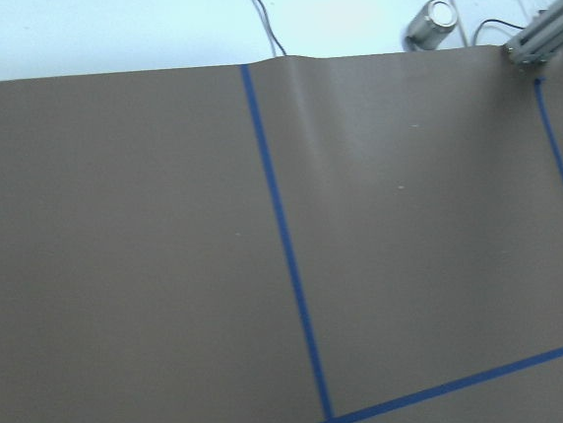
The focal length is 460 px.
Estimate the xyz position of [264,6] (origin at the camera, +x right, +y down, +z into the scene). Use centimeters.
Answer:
(-2.5, -30.1, 67.9)

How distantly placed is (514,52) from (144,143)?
0.50 meters

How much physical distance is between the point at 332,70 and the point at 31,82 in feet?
1.09

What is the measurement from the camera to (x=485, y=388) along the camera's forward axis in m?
0.52

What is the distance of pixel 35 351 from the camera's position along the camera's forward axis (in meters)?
0.42

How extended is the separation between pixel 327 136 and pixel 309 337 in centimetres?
22.9

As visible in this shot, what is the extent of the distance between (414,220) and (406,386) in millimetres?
186

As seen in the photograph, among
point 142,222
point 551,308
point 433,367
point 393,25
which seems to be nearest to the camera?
point 142,222

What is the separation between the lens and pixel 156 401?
0.43 meters

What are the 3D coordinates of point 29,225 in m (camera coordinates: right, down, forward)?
(-0.243, 0.013, 0.440)

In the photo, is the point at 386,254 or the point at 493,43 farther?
the point at 493,43

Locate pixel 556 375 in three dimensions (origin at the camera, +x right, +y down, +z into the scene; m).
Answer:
(0.330, 0.196, 0.541)

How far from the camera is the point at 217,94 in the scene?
516mm

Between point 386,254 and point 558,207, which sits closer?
point 386,254

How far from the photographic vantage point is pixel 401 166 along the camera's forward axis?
55.2cm

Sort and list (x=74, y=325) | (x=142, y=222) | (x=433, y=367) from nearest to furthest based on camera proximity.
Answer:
(x=74, y=325), (x=142, y=222), (x=433, y=367)

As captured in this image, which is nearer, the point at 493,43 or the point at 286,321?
the point at 286,321

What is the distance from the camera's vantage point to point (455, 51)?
60.8cm

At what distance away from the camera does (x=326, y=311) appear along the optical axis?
1.611 ft

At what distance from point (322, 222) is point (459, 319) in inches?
7.72

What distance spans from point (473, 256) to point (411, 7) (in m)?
0.43

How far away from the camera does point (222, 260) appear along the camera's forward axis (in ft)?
1.56

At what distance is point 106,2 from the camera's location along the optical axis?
0.62 metres
